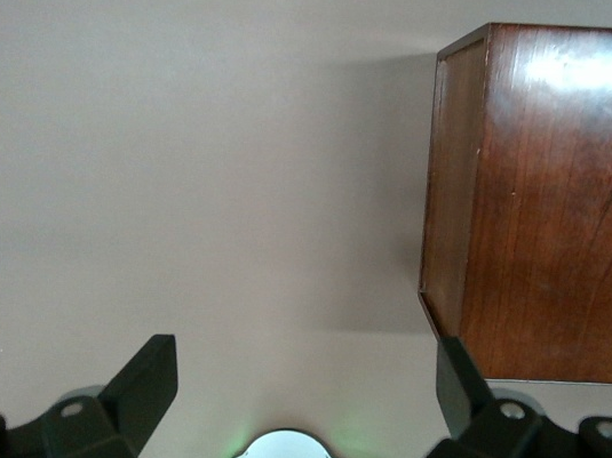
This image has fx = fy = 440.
Is the box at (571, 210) positioned less than 70cm from the arm's fingertips? yes
